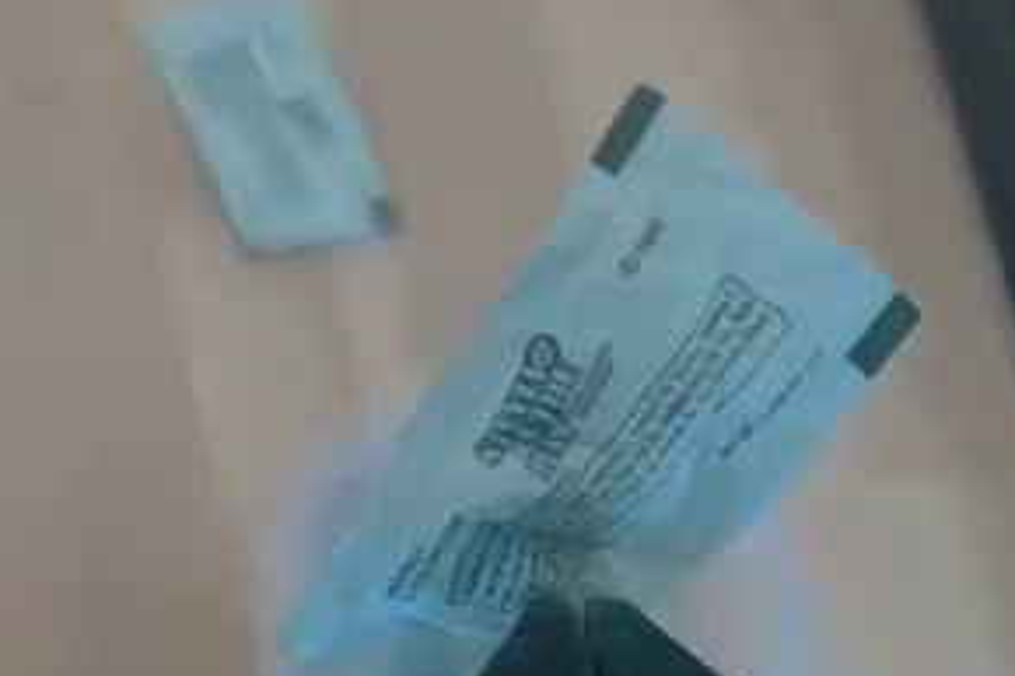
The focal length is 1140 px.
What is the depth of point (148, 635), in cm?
21.3
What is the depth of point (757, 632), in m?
0.239
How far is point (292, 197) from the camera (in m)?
0.230
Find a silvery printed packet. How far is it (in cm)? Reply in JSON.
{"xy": [253, 82], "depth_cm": 23.1}
